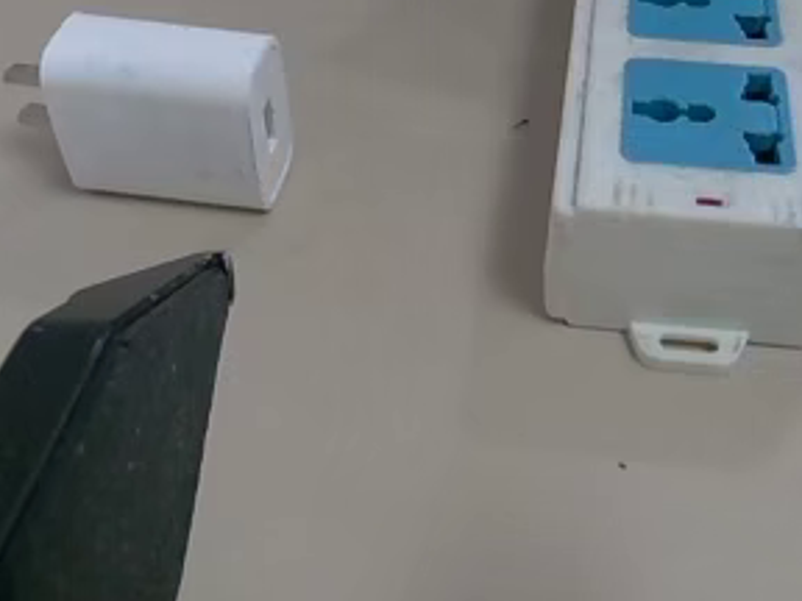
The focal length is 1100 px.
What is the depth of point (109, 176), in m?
0.235
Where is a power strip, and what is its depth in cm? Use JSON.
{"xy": [703, 235], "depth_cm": 19.7}
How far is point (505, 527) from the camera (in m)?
0.185
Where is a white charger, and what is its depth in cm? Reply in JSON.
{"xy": [160, 109], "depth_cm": 22.5}
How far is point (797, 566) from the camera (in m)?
0.180
